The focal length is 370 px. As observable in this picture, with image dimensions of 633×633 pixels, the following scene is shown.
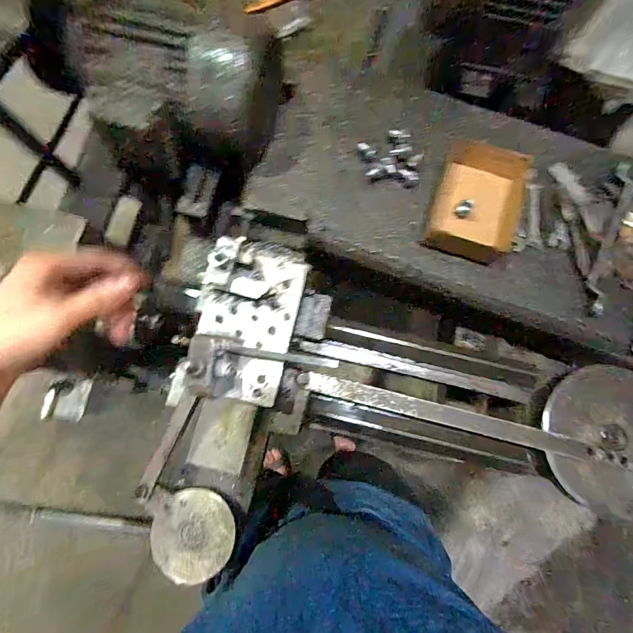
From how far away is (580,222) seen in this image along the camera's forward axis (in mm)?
566

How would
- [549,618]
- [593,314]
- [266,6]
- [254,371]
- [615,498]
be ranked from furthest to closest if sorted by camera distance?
1. [549,618]
2. [266,6]
3. [593,314]
4. [615,498]
5. [254,371]

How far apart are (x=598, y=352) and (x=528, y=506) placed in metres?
0.952

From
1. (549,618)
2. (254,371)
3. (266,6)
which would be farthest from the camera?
(549,618)

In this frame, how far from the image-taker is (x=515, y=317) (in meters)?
0.614

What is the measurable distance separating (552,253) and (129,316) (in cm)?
58.7

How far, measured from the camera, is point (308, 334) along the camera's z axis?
1.663 feet

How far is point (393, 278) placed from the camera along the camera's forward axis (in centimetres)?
57.7

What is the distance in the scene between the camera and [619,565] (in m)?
0.506

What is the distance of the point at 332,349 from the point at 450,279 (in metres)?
0.213

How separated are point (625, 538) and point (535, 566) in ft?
3.035

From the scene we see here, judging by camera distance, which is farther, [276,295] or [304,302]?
[304,302]

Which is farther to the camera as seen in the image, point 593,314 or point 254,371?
point 593,314

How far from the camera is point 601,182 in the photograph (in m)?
0.574

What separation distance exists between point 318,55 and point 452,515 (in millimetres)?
1439

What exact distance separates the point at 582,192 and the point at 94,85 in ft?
2.387

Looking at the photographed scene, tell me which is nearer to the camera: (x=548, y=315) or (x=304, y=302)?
(x=304, y=302)

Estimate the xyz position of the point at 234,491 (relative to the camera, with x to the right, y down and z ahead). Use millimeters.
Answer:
(-105, 223, 468)

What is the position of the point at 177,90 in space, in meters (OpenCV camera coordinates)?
(-0.200, -0.325, 0.528)

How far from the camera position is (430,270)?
0.568 m

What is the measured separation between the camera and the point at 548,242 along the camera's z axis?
57.4cm

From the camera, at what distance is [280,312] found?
17.91 inches

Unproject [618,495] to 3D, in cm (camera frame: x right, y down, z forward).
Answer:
(39.9, 23.7, 48.6)
